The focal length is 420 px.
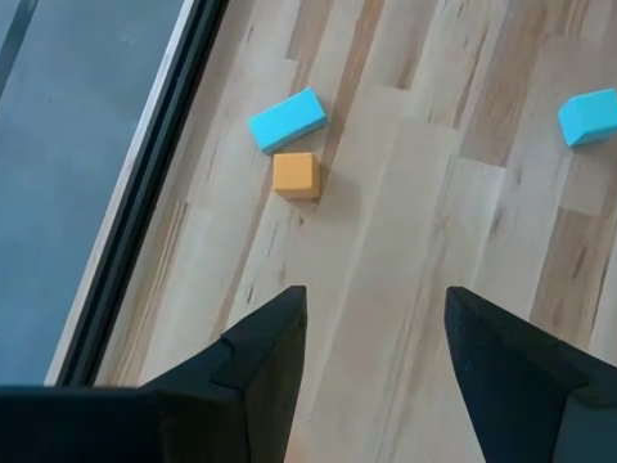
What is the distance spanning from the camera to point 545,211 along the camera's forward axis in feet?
0.991

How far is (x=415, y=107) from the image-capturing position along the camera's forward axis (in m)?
0.338

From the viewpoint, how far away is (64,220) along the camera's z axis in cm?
145.2

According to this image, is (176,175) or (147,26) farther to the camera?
(147,26)

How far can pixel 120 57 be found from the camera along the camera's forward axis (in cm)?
149.7

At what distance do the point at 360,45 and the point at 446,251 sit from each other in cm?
19.1

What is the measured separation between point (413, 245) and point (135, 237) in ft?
0.774

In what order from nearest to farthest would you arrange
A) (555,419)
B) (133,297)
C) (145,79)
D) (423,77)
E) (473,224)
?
(555,419), (473,224), (423,77), (133,297), (145,79)

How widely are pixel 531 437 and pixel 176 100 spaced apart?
14.59 inches

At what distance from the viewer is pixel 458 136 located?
0.326 meters

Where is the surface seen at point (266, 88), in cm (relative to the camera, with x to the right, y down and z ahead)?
(-3.6, -12.6, 37.1)

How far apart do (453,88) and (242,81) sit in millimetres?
183

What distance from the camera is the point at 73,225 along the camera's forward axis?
144.1cm

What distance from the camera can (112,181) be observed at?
142.8 centimetres

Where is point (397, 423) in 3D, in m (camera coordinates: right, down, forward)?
(0.067, 0.144, 0.305)

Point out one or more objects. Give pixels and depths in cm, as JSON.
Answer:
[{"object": "orange block", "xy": [296, 174], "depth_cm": 32.2}, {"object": "teal block", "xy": [287, 121], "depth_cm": 34.6}]

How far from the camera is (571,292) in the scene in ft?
0.950
